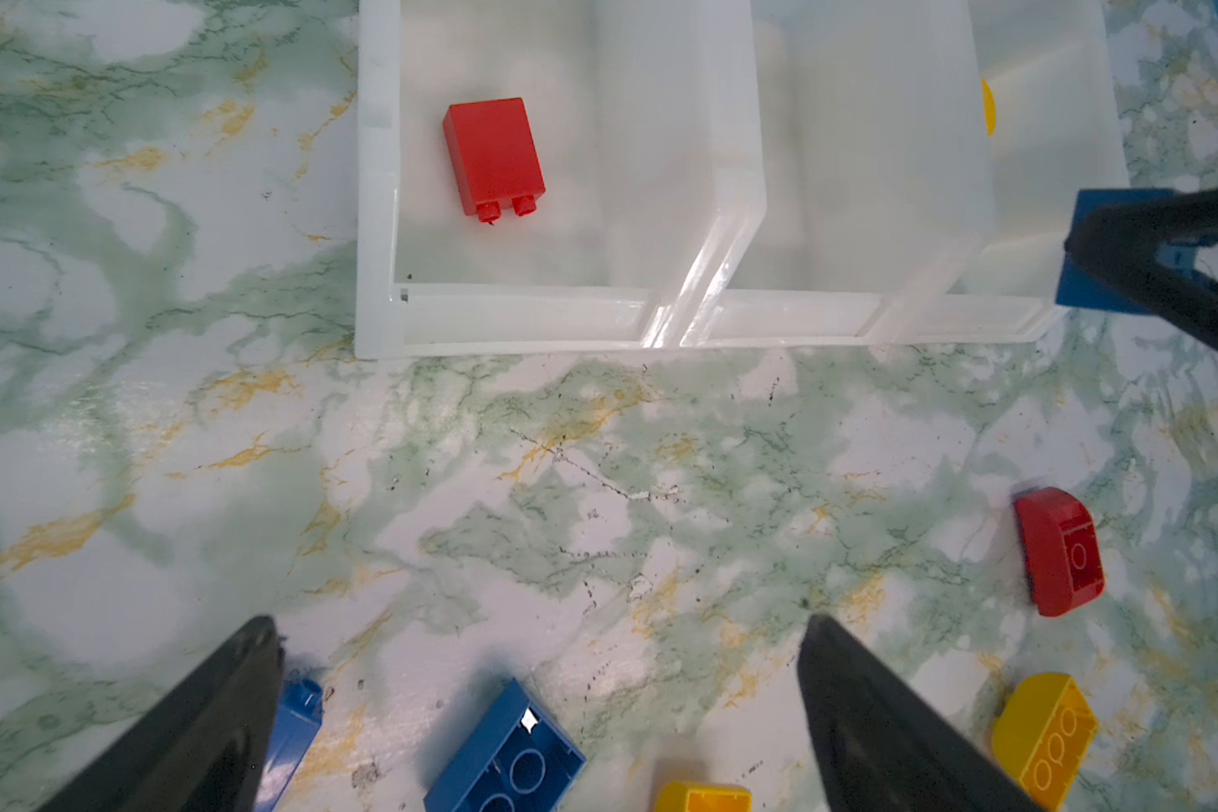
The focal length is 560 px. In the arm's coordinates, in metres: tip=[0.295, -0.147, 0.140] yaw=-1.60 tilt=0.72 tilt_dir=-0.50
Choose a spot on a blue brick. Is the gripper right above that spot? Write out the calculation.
Blue brick: pixel (499, 788)
Where the gripper would land: (405, 522)
Offset right in the image ≈ 0.031 m
Offset up in the image ≈ -0.083 m
Image right, in the arm's axes = (cos(yaw), sin(yaw)) = (cos(-1.60), sin(-1.60)) = (-0.029, -1.000)
Image up, in the arm's axes = (-sin(yaw), cos(yaw)) = (1.000, -0.029)
Move = offset right × image right + offset up × image up = 0.031 × (-0.029, -1.000) + (-0.083) × (1.000, -0.029) = (-0.084, -0.029) m
Target = tip + move = (0.295, -0.147) + (-0.084, -0.029) = (0.211, -0.176) m
Distance to move = √((-0.084)² + (-0.029)²) = 0.089 m
Lined up (within 0.02 m)? 0.089 ≥ 0.02, so no
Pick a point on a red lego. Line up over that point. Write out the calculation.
Red lego: pixel (488, 140)
Where the gripper would land: (405, 522)
Offset right in the image ≈ 0.024 m
Offset up in the image ≈ 0.139 m
Image right, in the arm's axes = (cos(yaw), sin(yaw)) = (cos(-1.60), sin(-1.60)) = (-0.029, -1.000)
Image up, in the arm's axes = (-sin(yaw), cos(yaw)) = (1.000, -0.029)
Move = offset right × image right + offset up × image up = 0.024 × (-0.029, -1.000) + 0.139 × (1.000, -0.029) = (0.138, -0.028) m
Target = tip + move = (0.295, -0.147) + (0.138, -0.028) = (0.433, -0.175) m
Distance to move = √(0.138² + (-0.028)²) = 0.141 m
Lined up to begin with (within 0.02 m)? 0.141 ≥ 0.02, so no
